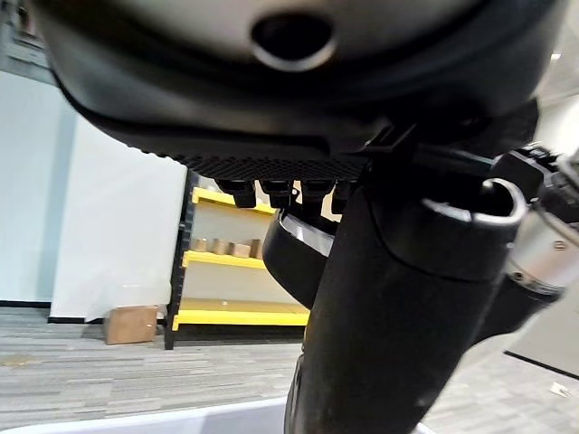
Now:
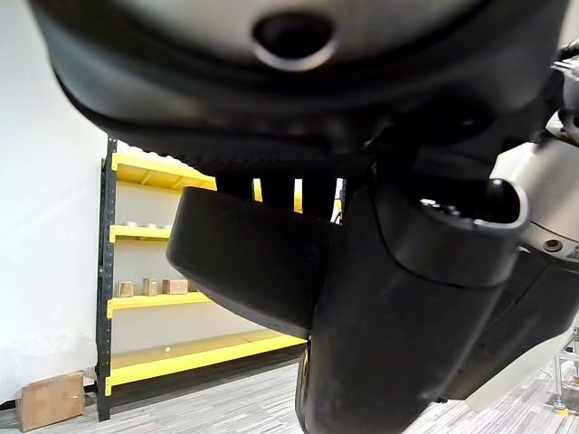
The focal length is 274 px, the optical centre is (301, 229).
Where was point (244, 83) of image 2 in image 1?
on the gripper
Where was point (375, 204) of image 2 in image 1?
on the gripper
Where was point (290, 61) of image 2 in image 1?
on the gripper
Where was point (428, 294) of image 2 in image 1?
on the gripper
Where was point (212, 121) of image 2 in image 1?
on the gripper
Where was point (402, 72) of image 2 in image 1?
on the gripper
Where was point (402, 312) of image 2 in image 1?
on the gripper
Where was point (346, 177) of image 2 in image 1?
on the gripper
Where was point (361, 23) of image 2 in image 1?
on the gripper
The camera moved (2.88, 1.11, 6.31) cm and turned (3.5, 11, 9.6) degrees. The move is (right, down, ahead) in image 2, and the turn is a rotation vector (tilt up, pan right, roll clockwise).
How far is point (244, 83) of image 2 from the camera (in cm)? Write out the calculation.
Same point in image 1: it moves with the camera, so can't triangulate
Depth ≈ 5.2 cm
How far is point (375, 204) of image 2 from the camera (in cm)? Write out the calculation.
Same point in image 1: it moves with the camera, so can't triangulate
Depth ≈ 6.6 cm
